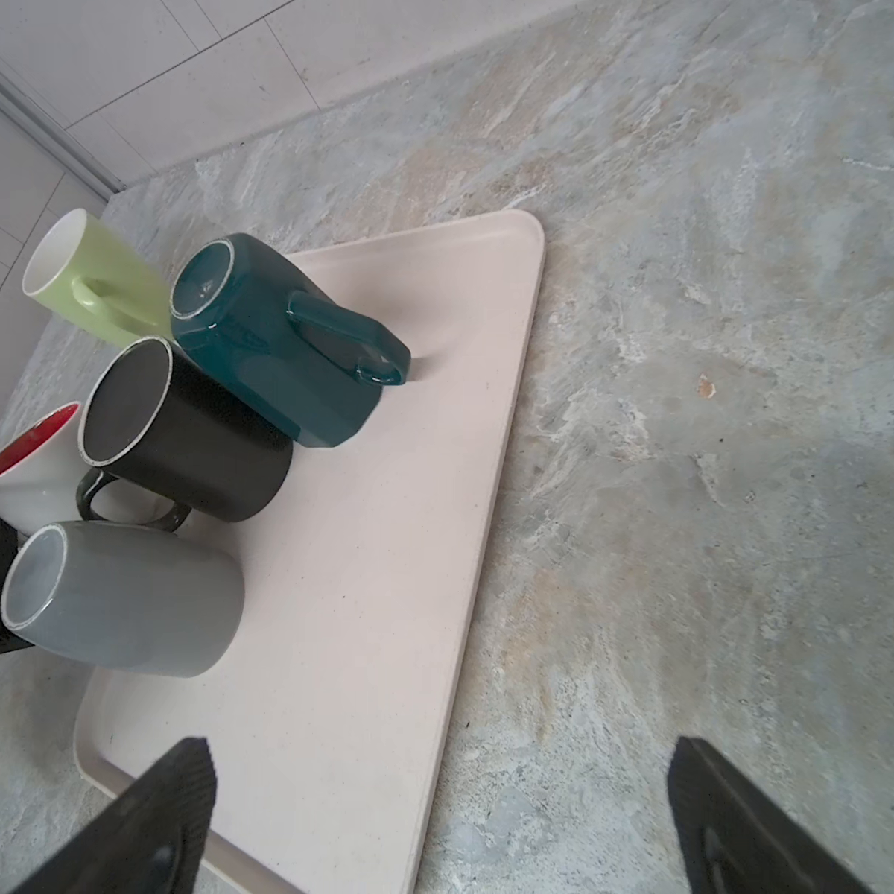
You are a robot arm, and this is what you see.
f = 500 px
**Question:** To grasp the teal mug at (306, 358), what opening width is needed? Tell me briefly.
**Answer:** About 7.5 cm.

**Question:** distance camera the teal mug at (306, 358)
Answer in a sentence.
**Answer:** The camera is 28.9 cm from the teal mug at (306, 358).

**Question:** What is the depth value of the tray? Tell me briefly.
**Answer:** Around 27.8 cm.

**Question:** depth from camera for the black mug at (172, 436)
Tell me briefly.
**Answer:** 28.7 cm, roughly.

